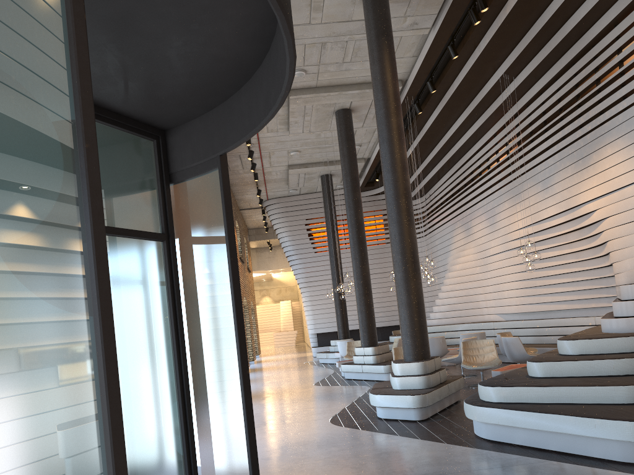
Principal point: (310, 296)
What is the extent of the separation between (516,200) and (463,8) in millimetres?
4500

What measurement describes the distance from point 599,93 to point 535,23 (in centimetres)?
152

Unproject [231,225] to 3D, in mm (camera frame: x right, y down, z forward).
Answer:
(-470, -421, 3230)

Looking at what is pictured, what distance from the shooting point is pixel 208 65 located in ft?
8.84

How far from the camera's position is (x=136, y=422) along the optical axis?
304 cm

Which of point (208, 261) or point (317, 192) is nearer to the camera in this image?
point (208, 261)

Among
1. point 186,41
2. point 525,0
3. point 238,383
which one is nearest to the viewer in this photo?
point 186,41

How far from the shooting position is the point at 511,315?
12794 mm

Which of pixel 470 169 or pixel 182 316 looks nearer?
pixel 182 316

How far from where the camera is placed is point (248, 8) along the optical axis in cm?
225

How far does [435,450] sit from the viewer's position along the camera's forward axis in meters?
5.42

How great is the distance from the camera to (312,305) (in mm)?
20778

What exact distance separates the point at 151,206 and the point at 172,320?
2.32ft

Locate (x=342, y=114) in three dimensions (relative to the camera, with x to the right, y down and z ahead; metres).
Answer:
(0.70, -4.03, 12.10)

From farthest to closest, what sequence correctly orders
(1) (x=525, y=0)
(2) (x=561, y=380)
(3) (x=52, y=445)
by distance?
(1) (x=525, y=0) → (2) (x=561, y=380) → (3) (x=52, y=445)

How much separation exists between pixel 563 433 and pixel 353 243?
767 cm

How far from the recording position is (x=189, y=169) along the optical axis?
3.40 metres

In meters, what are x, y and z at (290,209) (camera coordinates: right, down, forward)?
(-0.77, -3.25, 20.51)

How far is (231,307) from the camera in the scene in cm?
325

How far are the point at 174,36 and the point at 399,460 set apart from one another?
13.6ft

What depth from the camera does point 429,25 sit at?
351 inches

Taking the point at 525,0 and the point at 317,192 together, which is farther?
the point at 317,192

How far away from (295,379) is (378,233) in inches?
331
